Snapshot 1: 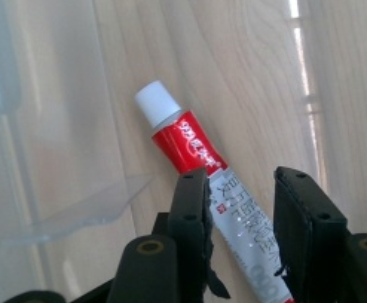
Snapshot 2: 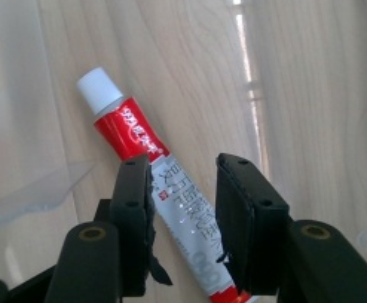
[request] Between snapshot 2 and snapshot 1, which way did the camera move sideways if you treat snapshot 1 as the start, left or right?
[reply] right
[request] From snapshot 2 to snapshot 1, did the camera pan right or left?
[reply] left
